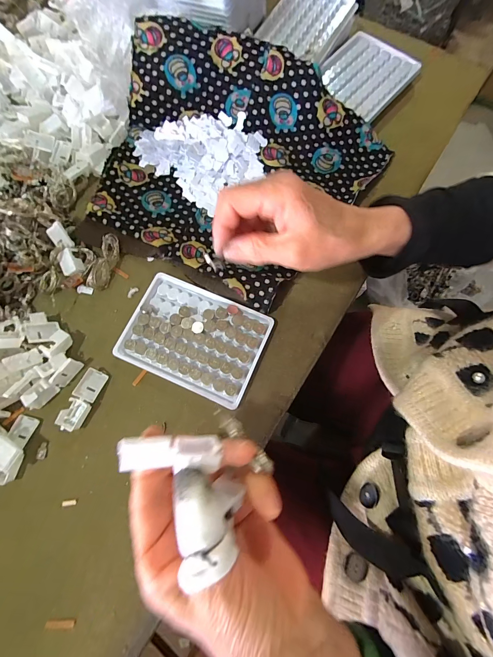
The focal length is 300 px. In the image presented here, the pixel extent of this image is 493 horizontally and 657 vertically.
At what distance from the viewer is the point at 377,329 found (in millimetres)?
385

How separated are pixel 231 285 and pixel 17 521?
276 millimetres

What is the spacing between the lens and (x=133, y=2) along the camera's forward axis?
34.5 cm

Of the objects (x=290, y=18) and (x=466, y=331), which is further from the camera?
(x=290, y=18)

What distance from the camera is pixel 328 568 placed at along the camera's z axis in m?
0.28

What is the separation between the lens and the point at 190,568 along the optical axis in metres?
0.15

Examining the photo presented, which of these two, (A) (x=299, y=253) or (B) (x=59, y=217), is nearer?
(A) (x=299, y=253)

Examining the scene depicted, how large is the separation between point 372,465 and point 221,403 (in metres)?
0.16

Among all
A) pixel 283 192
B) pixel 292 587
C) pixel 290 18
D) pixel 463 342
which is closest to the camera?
pixel 292 587

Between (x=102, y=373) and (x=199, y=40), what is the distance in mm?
355

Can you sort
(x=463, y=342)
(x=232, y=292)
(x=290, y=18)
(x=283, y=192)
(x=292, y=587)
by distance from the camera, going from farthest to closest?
(x=290, y=18), (x=232, y=292), (x=463, y=342), (x=283, y=192), (x=292, y=587)

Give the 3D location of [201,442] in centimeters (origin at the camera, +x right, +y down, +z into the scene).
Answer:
(-2.8, 7.0, 18.6)

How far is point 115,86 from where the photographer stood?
0.32 meters

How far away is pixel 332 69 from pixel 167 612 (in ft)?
1.76

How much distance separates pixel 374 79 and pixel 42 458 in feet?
1.80

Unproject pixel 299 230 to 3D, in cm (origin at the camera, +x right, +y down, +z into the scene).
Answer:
(3.8, -7.0, 21.7)

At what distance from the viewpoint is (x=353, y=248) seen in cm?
23.0

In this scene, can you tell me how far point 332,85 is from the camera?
367 millimetres

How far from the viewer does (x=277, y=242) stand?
22.7cm

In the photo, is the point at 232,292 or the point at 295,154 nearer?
the point at 232,292

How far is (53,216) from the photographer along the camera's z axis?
31.6 centimetres

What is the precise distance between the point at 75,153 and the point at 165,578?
1.351ft

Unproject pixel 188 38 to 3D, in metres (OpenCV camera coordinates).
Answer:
(-0.060, -0.301, 0.315)
